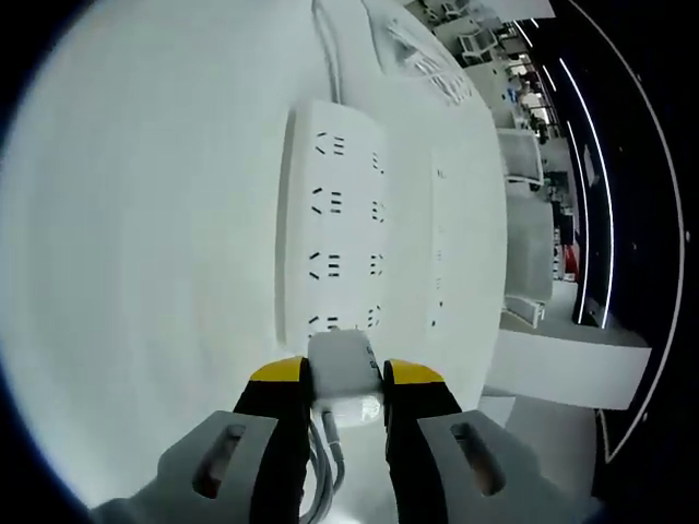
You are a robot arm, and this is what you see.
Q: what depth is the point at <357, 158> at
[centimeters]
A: 16.8
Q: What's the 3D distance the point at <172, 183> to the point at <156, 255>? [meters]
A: 0.046
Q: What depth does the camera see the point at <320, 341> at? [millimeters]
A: 118
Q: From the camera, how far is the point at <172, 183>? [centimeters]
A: 10.9
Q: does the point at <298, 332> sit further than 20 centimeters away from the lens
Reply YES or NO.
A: NO.
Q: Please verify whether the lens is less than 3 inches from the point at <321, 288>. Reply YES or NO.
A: NO.
